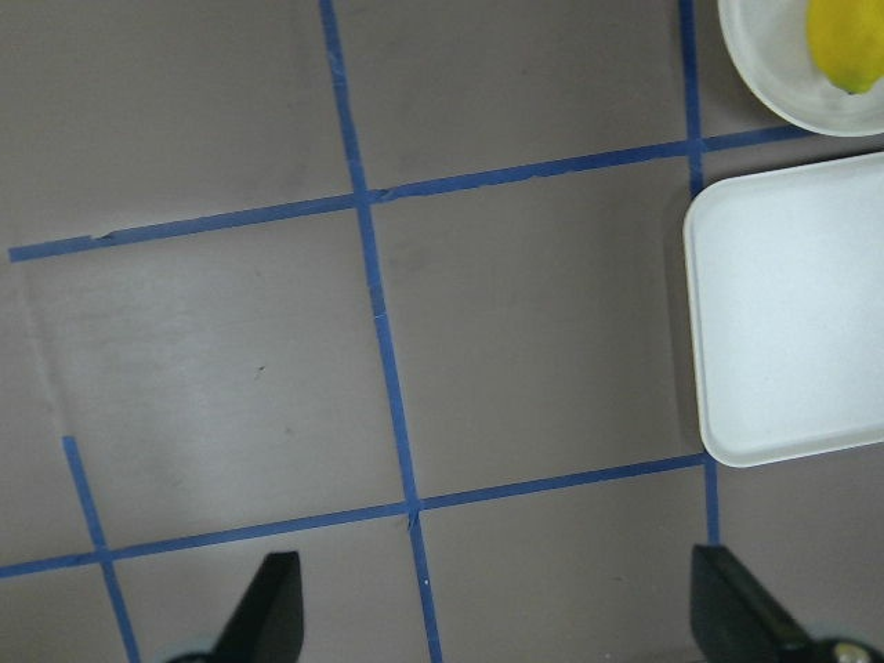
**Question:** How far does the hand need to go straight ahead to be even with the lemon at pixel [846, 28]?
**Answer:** ~25.4 cm

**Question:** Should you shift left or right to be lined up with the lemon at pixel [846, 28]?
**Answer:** Right

